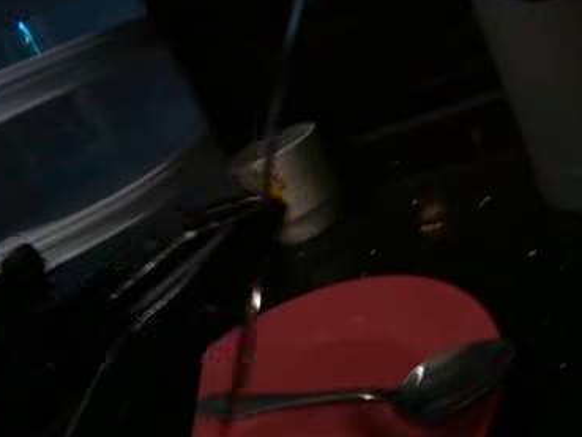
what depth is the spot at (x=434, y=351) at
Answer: Depth: 0.297 meters.
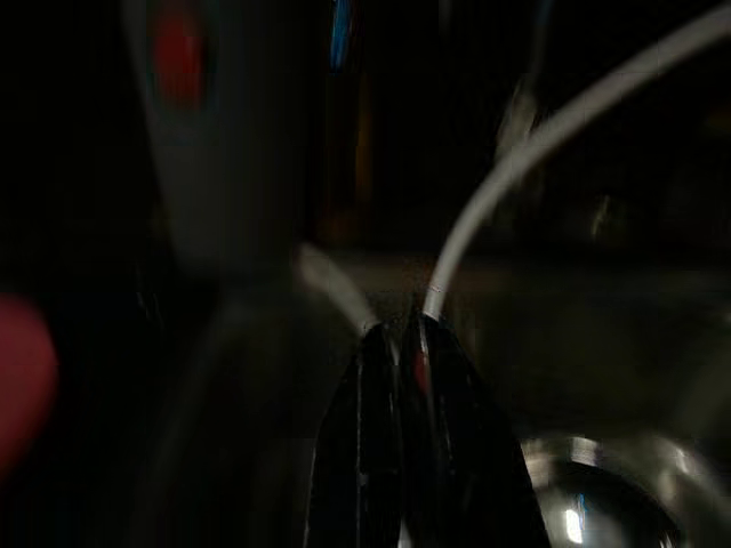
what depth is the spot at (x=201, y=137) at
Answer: Depth: 0.304 meters.
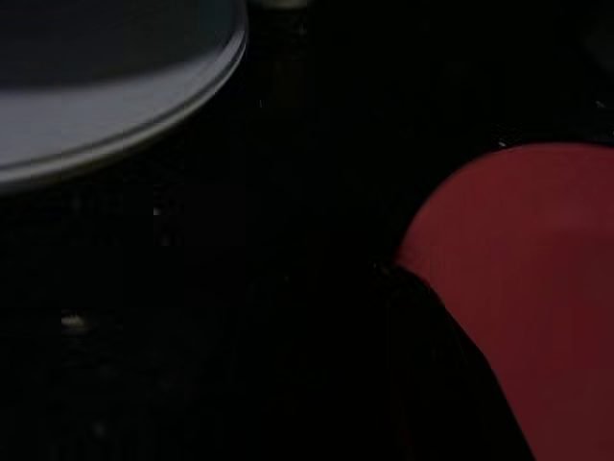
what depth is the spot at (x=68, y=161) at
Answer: Depth: 0.134 meters.
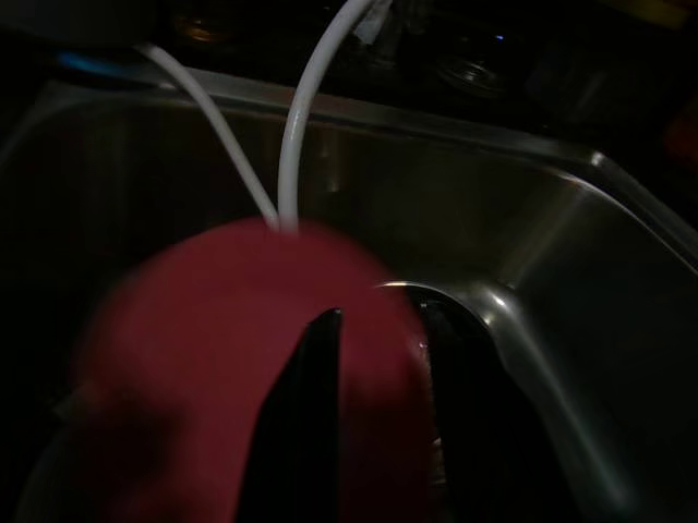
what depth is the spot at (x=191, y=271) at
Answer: Depth: 0.195 meters.
